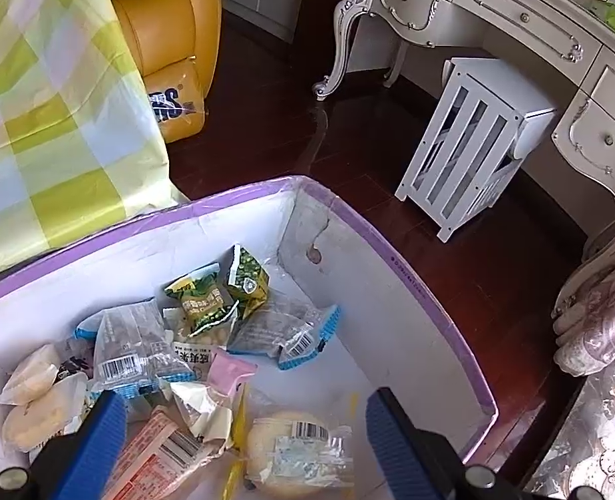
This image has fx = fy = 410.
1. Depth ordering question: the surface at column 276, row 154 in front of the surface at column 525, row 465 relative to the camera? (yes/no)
No.
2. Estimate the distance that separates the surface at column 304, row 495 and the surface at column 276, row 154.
About 114.1 cm.
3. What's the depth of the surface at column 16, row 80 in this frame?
About 29.9 cm.
